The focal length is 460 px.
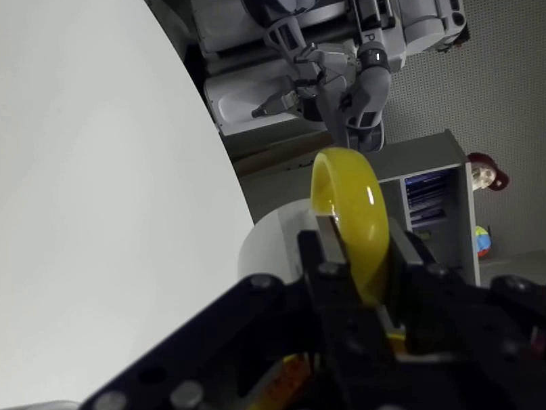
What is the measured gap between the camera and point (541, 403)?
7.4 cm

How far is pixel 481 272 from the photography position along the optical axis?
2.910 m

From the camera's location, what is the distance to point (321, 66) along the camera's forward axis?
112.3cm

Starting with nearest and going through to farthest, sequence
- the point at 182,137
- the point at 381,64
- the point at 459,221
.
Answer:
the point at 182,137, the point at 381,64, the point at 459,221

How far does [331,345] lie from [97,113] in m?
0.394

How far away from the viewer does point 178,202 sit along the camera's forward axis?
56.0 centimetres

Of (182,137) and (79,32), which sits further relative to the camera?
(182,137)

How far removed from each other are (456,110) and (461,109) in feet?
0.084

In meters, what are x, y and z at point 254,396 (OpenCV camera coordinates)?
(-0.005, 0.047, 0.116)

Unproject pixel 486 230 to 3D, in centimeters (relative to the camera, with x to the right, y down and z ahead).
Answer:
(131.5, 15.3, 289.1)

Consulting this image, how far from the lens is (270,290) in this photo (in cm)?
11.7

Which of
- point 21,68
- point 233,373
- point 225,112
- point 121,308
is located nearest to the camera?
point 233,373

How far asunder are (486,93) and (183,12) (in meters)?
1.691

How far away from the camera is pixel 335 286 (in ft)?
0.375

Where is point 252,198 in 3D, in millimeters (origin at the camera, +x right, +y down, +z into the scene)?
(-114, -35, 2588)

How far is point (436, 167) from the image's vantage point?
233.6 centimetres

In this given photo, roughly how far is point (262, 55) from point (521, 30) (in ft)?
4.863

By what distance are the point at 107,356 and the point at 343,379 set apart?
328 millimetres

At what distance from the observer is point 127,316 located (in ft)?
1.313

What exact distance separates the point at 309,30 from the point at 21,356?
5.657 ft

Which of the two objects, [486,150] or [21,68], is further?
[486,150]

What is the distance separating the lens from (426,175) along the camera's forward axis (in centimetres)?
241.0
